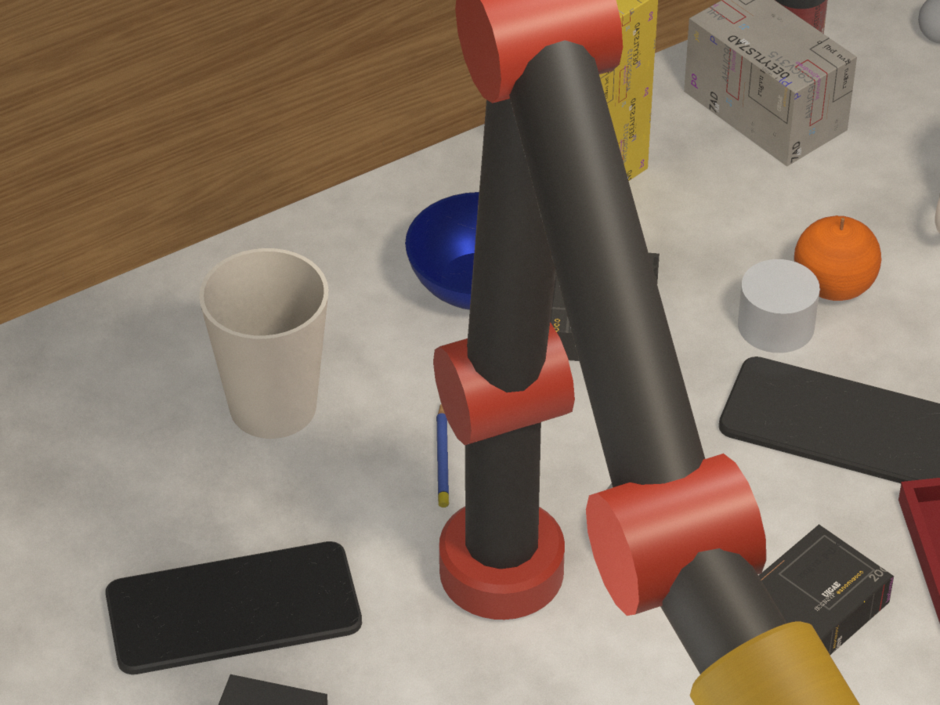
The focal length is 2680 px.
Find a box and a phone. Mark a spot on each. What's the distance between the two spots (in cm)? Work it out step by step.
Box: pixel (827, 587), depth ≈ 173.0 cm
Phone: pixel (232, 607), depth ≈ 174.6 cm
Gap in the image plane ≈ 38.7 cm
Depth gap = 174.6 - 173.0 = 1.6 cm
Straight-line distance = √(gap in the image plane² + depth gap²) = √(38.7² + 1.6²) = 38.7 cm
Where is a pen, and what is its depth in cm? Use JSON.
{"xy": [442, 458], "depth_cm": 183.7}
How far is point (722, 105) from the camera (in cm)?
208.4
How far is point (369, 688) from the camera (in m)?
1.710
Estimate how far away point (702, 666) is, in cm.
127.7
